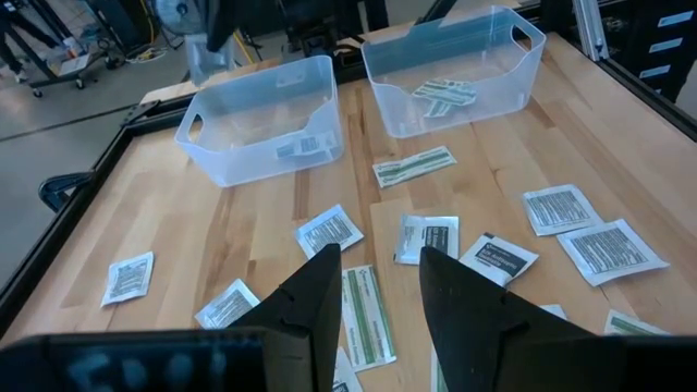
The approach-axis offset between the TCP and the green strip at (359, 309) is 5.9 inches.
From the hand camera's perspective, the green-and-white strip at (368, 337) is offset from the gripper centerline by 5.6 inches down.
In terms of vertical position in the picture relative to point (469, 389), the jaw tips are further up.
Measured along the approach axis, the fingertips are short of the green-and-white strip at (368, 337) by 5.0 inches.
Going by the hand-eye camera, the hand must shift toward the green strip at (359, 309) down.
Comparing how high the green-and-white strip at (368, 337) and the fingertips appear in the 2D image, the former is lower.
